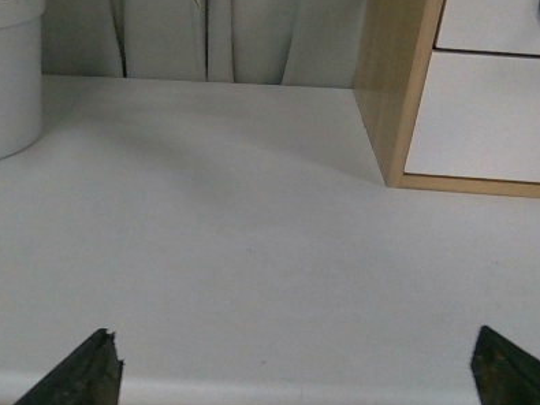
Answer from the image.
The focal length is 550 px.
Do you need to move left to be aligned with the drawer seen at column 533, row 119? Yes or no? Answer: No.
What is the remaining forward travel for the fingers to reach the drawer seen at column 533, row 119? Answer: ~32.5 centimetres.
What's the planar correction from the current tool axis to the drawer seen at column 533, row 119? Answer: 21.8 centimetres to the right / 5.8 centimetres down.
